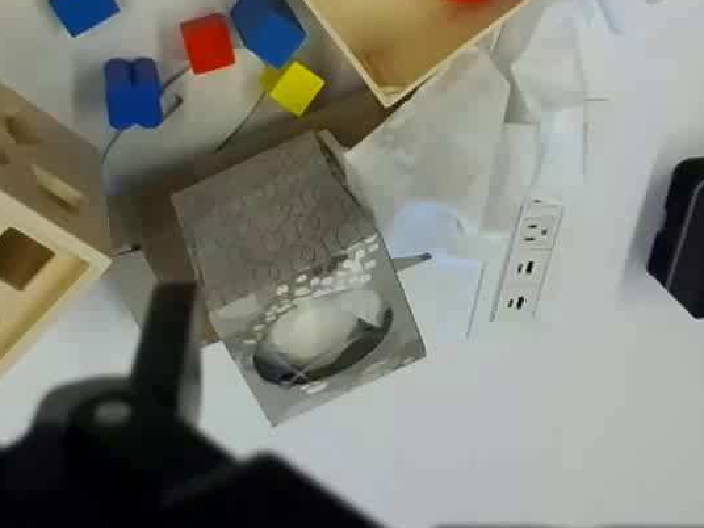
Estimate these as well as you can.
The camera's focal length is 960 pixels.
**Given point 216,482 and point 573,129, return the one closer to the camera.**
point 216,482

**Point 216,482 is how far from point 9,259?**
553 mm

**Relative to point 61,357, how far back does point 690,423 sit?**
286 mm

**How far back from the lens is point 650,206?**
867 mm

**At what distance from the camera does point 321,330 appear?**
668 mm

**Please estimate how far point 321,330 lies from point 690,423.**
562 mm

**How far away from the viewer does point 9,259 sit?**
608 mm

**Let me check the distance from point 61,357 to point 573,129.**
455 mm

